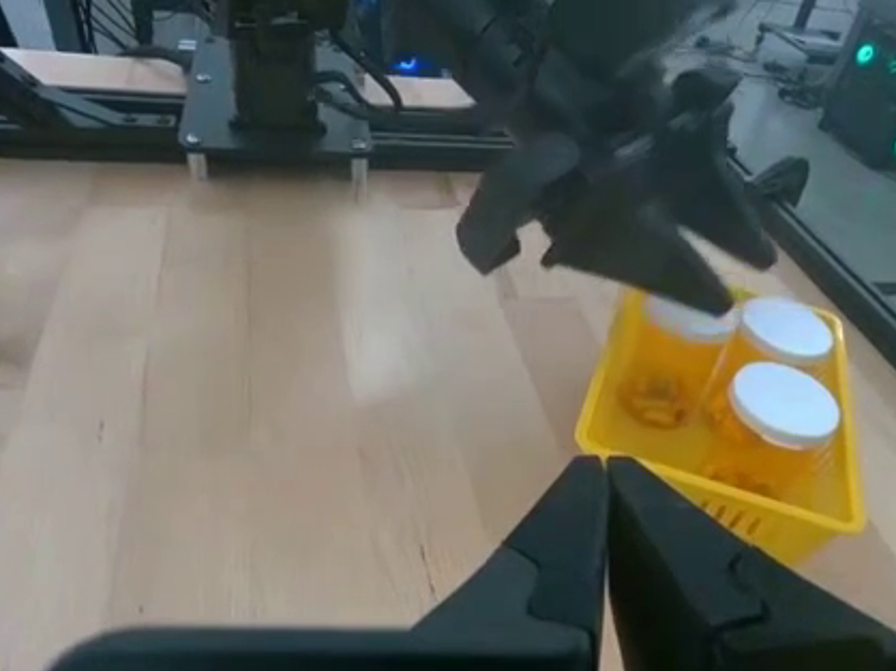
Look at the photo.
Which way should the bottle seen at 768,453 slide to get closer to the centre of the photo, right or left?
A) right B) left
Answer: B
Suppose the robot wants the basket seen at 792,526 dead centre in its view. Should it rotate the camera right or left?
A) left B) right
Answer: B
